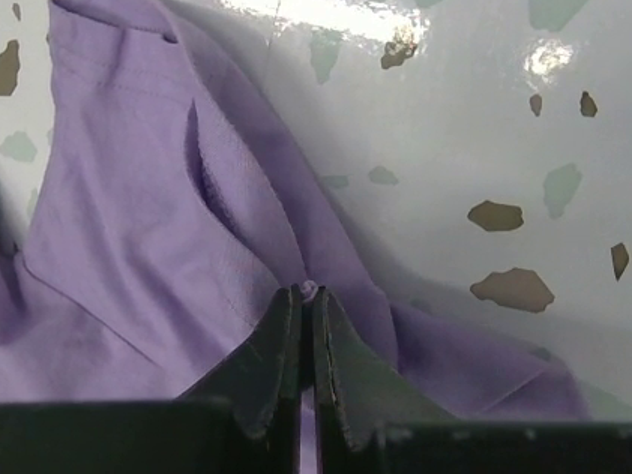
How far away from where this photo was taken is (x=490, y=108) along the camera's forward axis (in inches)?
5.98

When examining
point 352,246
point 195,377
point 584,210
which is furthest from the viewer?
point 195,377

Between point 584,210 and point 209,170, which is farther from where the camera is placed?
point 209,170

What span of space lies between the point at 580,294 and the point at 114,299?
15.0cm

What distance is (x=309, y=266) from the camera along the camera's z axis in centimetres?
17.1

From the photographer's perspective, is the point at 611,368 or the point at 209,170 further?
the point at 209,170

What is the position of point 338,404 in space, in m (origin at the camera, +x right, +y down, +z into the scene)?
(0.003, 0.022, 0.077)

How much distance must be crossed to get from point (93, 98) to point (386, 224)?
107 millimetres

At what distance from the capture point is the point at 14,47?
0.713 ft

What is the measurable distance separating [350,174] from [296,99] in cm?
2.7

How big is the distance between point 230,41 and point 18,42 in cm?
9.3

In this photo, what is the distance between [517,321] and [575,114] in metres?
0.056

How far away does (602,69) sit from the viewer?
139mm

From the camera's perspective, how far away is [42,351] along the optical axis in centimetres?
22.0

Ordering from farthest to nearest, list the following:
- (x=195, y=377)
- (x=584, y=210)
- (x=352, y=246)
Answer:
(x=195, y=377) → (x=352, y=246) → (x=584, y=210)

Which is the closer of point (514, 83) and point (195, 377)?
point (514, 83)

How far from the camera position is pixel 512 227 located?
15.6cm

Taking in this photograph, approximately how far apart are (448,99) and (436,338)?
0.214 feet

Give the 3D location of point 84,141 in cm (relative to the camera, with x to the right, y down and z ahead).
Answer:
(-7.9, -3.3, 20.2)

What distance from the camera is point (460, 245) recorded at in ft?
0.533

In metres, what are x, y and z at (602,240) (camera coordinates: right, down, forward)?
(0.072, 0.001, 0.147)

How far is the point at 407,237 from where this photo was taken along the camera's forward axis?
0.169 metres

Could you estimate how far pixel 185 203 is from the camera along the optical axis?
18.8cm
